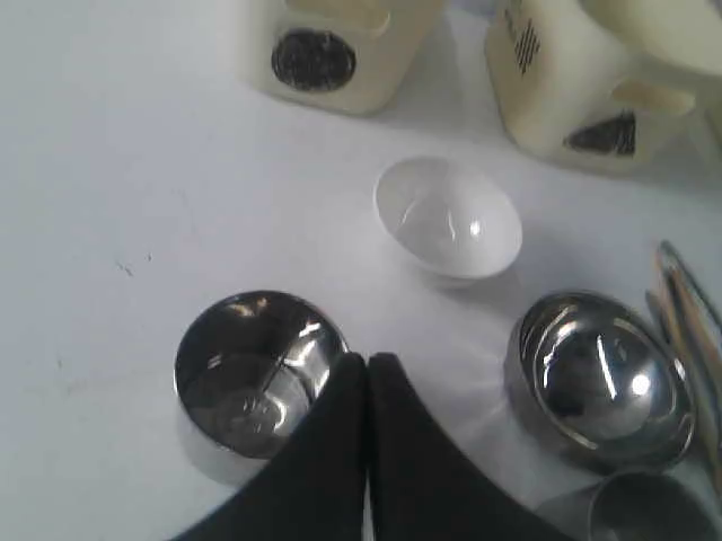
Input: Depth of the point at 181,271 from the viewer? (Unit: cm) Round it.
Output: I'd estimate 37 centimetres.
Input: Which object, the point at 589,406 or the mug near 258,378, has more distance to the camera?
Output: I think the point at 589,406.
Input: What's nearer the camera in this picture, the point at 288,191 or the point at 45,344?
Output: The point at 45,344.
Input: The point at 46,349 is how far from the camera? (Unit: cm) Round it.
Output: 31 centimetres.
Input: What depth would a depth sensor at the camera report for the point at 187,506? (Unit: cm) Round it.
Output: 29 centimetres or so.
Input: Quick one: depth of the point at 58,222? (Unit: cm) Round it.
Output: The depth is 36 centimetres.
